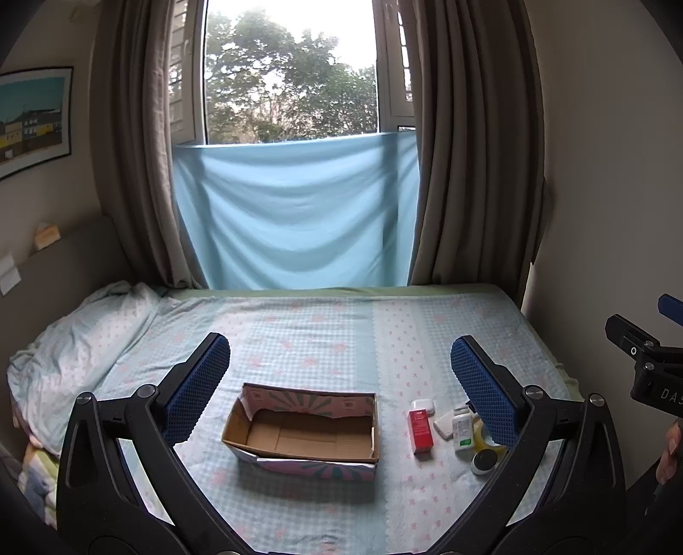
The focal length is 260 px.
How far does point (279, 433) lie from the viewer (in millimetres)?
514

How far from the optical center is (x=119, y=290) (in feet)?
3.030

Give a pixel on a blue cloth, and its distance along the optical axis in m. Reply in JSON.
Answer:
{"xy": [295, 214], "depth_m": 1.199}

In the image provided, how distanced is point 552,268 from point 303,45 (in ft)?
4.791

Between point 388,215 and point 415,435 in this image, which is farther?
point 388,215

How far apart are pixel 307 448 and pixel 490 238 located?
1.038 meters

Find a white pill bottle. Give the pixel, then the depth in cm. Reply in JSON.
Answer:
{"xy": [463, 431], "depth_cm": 43.8}

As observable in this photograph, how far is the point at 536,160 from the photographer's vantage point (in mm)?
770

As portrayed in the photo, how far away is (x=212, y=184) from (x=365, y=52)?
0.963 metres

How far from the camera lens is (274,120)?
3.468 ft

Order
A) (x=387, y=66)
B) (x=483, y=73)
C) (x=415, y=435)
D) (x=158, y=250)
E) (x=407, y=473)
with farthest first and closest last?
(x=158, y=250) > (x=387, y=66) > (x=483, y=73) > (x=415, y=435) > (x=407, y=473)

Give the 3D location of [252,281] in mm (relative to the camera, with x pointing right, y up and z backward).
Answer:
(-479, -110, -1355)

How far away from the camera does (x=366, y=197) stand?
3.794 ft

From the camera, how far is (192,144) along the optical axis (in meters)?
1.077

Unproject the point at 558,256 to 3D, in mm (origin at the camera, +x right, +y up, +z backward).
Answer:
(857, 20, -775)

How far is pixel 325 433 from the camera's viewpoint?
0.518m

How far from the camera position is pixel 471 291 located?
3.268 ft

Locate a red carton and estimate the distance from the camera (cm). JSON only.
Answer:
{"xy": [421, 431], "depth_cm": 47.3}

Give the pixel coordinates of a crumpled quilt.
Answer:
[81, 337]

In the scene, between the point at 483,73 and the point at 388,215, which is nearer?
the point at 483,73

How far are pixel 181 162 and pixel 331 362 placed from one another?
117.2 centimetres
